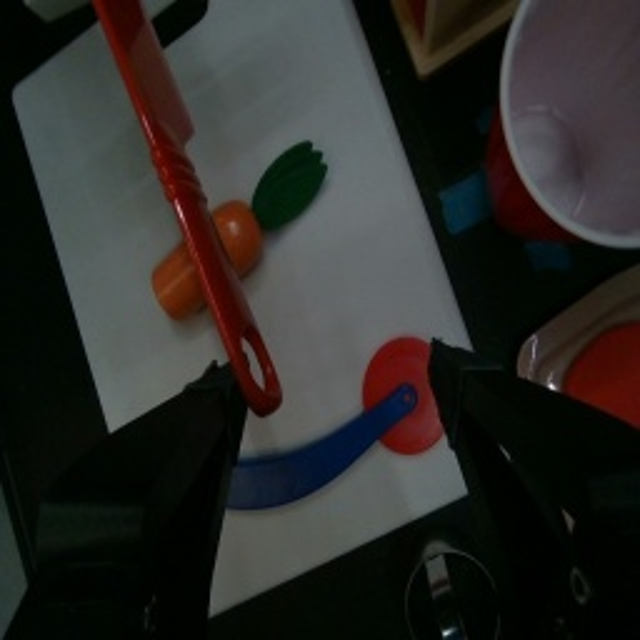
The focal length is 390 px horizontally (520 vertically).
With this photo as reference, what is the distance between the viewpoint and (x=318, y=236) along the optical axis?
0.29 metres

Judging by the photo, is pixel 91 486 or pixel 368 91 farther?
pixel 368 91

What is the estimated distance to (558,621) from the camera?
0.268ft

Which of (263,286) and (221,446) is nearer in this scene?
(221,446)

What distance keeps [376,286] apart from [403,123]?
9.0 cm

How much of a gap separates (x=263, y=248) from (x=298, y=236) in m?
0.03

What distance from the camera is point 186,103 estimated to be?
1.031ft

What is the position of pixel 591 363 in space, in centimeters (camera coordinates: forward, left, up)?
(25.7, -17.9, -1.7)

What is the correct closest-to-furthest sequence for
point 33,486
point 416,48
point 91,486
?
point 91,486, point 416,48, point 33,486

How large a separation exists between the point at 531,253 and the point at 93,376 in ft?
1.14

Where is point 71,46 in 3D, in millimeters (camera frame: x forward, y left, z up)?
(335, 214, 182)

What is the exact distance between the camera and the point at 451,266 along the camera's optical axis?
0.908ft

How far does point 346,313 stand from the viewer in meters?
0.29

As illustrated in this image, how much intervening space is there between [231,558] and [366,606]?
0.348 ft

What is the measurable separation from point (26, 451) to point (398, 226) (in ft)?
1.14

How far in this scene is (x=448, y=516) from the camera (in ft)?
0.90

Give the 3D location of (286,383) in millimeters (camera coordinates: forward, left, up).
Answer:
(298, 26, -31)

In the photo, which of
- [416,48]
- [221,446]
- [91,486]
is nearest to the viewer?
[91,486]

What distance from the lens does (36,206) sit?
34.1 centimetres

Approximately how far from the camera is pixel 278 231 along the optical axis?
0.984ft

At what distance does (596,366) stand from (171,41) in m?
0.36

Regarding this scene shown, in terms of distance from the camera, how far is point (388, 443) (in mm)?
282

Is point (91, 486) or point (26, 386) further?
point (26, 386)
